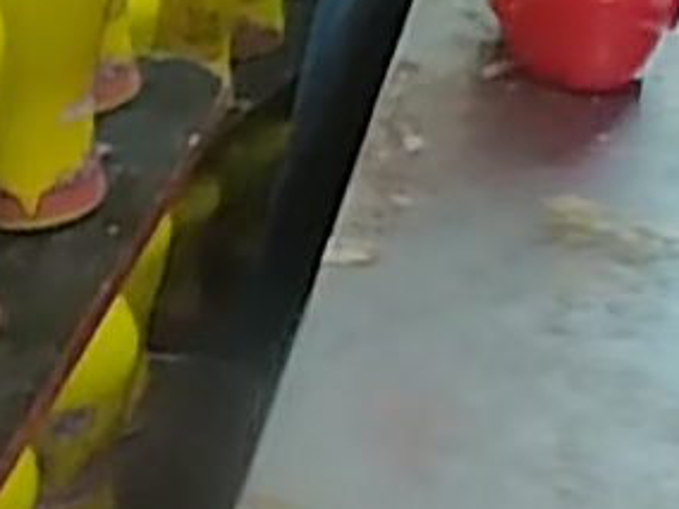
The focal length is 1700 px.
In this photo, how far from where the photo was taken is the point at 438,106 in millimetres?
802

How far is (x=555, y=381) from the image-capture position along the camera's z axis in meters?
0.622

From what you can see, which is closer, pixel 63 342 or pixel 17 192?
pixel 63 342

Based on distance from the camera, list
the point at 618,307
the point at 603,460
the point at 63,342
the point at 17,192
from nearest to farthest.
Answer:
1. the point at 603,460
2. the point at 618,307
3. the point at 63,342
4. the point at 17,192

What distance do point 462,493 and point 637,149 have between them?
0.259 meters

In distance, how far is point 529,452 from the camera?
1.930ft

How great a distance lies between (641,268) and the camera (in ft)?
2.261

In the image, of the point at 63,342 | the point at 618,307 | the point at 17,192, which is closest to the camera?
the point at 618,307

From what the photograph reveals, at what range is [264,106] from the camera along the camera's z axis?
1485 millimetres

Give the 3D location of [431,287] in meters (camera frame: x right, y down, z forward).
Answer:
(0.037, 0.013, 0.677)

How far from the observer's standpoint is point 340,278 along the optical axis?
26.76 inches

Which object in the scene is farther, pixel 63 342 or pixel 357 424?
pixel 63 342

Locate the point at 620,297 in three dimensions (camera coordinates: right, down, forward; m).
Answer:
(0.110, 0.017, 0.664)

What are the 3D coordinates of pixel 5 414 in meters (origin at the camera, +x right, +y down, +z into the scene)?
(-0.133, 0.064, 0.704)

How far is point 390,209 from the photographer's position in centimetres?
71.7

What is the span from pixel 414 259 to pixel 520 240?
4.7 centimetres

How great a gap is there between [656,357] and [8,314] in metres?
0.322

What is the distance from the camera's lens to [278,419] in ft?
1.980

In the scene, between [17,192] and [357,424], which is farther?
[17,192]

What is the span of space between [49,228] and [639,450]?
13.89 inches

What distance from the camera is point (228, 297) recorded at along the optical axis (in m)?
1.447

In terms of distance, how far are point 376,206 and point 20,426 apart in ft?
0.551
